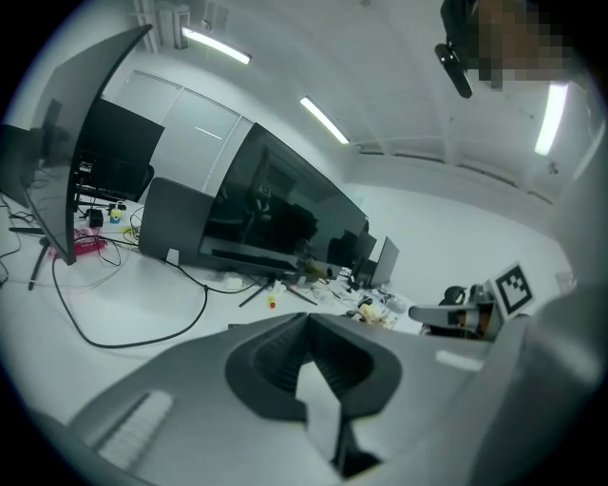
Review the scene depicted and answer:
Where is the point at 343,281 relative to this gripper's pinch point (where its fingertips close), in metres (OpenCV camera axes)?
(0.287, 0.259, 0.986)

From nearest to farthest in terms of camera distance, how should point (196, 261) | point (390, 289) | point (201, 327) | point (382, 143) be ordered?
point (201, 327) → point (196, 261) → point (390, 289) → point (382, 143)

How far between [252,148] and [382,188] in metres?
3.466

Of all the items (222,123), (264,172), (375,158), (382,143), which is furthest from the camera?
(375,158)

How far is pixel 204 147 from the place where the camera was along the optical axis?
1892mm

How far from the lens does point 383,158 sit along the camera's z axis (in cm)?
317.6

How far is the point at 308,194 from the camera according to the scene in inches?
17.58

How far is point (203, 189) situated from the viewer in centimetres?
214.2

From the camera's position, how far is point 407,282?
2201 mm

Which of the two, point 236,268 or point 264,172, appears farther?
point 236,268

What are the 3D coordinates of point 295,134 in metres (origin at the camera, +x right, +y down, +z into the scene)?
(-0.233, -2.410, 2.729)

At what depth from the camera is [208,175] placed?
82.76 inches

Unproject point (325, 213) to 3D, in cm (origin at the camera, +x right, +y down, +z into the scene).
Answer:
(7.0, -10.9, 51.9)

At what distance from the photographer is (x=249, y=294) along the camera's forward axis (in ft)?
1.520

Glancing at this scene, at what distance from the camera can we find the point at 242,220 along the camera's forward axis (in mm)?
363

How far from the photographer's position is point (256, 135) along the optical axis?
0.293 meters

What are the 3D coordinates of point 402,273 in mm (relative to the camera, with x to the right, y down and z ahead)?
(1751, 577, 2296)

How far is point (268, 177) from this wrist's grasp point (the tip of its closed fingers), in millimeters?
352

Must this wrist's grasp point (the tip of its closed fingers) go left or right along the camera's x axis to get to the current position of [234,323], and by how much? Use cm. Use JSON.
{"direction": "left", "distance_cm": 19.6}

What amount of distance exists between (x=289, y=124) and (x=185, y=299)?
353.6 cm

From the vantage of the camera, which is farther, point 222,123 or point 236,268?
point 222,123

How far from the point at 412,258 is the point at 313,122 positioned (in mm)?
3679

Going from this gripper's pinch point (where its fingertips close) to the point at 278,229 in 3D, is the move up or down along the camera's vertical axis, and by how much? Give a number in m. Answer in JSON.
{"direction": "up", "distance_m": 0.094}

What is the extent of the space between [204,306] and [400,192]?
355.4 cm

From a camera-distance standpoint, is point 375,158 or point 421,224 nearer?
point 421,224

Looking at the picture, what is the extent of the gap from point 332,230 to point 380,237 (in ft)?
8.560

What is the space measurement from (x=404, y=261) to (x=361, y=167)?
274.4cm
